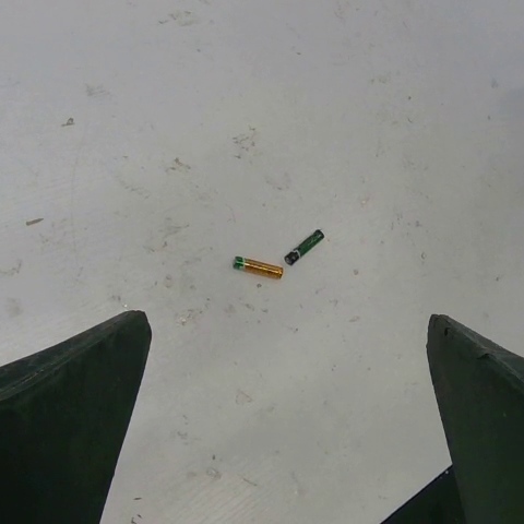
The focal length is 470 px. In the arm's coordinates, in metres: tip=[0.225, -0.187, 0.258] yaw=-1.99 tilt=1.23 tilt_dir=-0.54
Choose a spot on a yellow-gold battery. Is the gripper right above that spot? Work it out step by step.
Yellow-gold battery: at (246, 264)
Where the gripper would land: (193, 381)
Offset right in the image ≈ 0.035 m
Offset up in the image ≈ 0.099 m
Image right, in the arm's axes = (cos(yaw), sin(yaw)) = (cos(-1.99), sin(-1.99)) = (-0.407, -0.913)
Image up, in the arm's axes = (-sin(yaw), cos(yaw)) = (0.913, -0.407)
Move = offset right × image right + offset up × image up = 0.035 × (-0.407, -0.913) + 0.099 × (0.913, -0.407) = (0.076, -0.072) m
Goal = tip + move = (0.225, -0.187) + (0.076, -0.072) = (0.301, -0.259) m
Distance to move = √(0.076² + (-0.072)²) = 0.105 m
Lined up (within 0.02 m)? 0.105 ≥ 0.02, so no
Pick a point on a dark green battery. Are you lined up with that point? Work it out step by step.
Dark green battery: at (294, 255)
Where the gripper would land: (193, 381)
Offset right in the image ≈ 0.077 m
Offset up in the image ≈ 0.111 m
Image right, in the arm's axes = (cos(yaw), sin(yaw)) = (cos(-1.99), sin(-1.99)) = (-0.407, -0.913)
Image up, in the arm's axes = (-sin(yaw), cos(yaw)) = (0.913, -0.407)
Move = offset right × image right + offset up × image up = 0.077 × (-0.407, -0.913) + 0.111 × (0.913, -0.407) = (0.070, -0.115) m
Goal = tip + move = (0.225, -0.187) + (0.070, -0.115) = (0.295, -0.302) m
Distance to move = √(0.070² + (-0.115)²) = 0.135 m
Lined up (within 0.02 m)? 0.135 ≥ 0.02, so no
